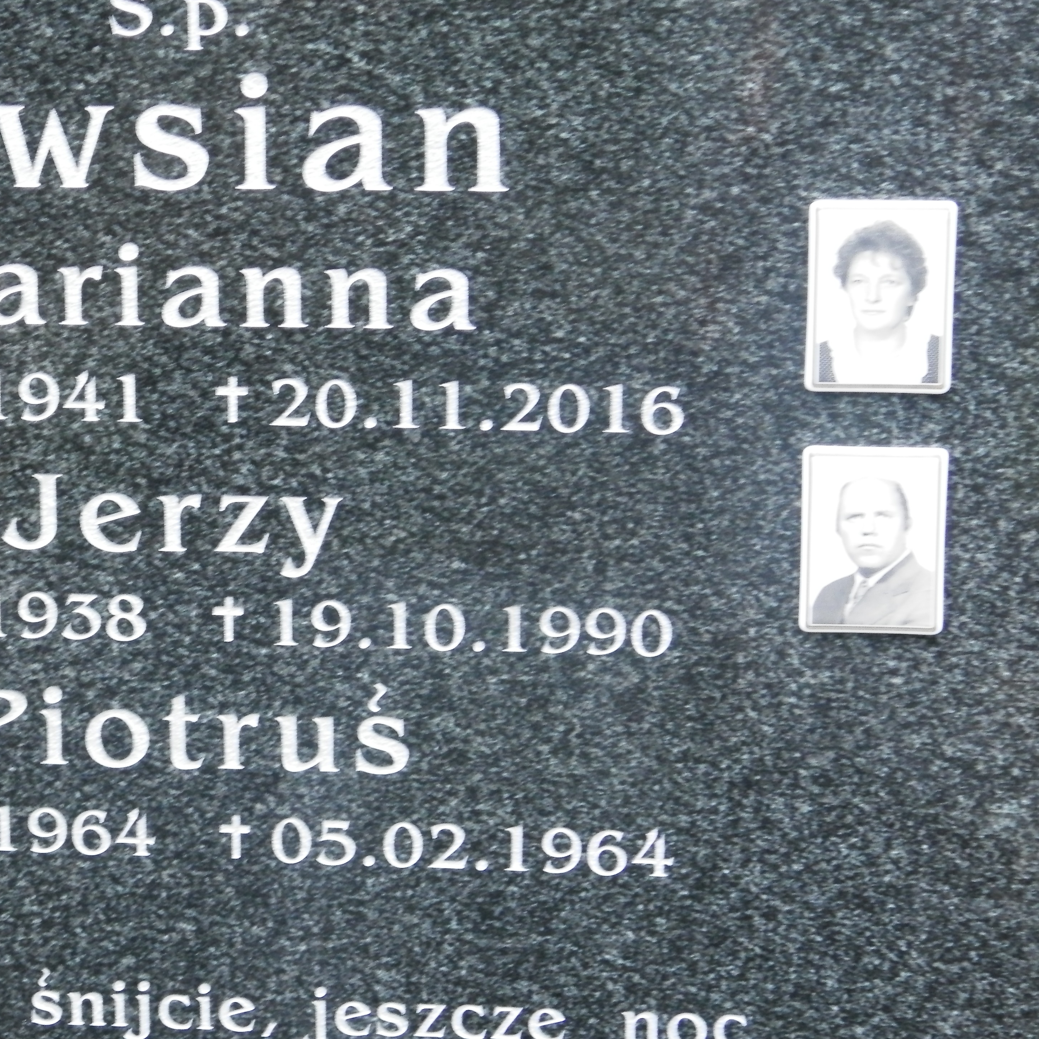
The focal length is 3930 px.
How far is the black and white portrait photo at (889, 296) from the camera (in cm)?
241.8
